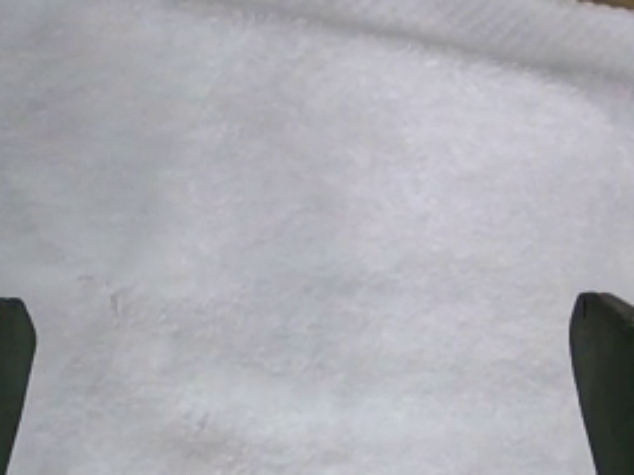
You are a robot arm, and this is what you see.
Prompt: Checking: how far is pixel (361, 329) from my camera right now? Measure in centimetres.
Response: The depth of pixel (361, 329) is 26.9 centimetres.

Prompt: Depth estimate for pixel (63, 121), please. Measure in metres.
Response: From where the picture was taken, pixel (63, 121) is about 0.241 metres away.

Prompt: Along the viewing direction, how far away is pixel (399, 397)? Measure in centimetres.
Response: Pixel (399, 397) has a depth from the camera of 27.3 centimetres.

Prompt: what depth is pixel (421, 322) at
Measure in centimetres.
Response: In this image, the depth of pixel (421, 322) is roughly 27.5 centimetres.

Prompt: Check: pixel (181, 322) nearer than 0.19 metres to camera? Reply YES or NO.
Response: NO

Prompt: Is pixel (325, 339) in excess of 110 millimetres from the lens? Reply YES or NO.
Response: YES

